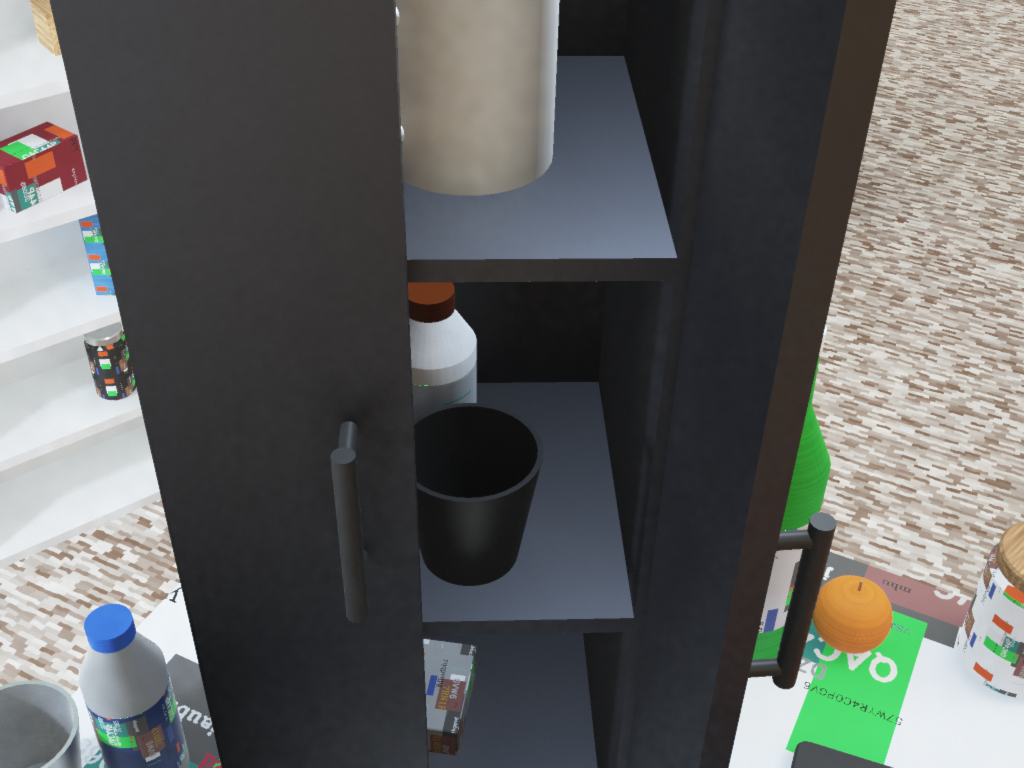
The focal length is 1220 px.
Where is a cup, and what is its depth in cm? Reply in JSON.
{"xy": [474, 468], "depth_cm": 71.3}
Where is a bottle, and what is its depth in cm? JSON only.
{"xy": [129, 694], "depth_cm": 78.9}
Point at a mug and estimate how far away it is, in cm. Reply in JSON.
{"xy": [476, 92], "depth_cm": 53.4}
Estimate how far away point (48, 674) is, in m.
1.829
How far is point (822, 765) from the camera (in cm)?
87.4
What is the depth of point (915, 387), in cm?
240.2
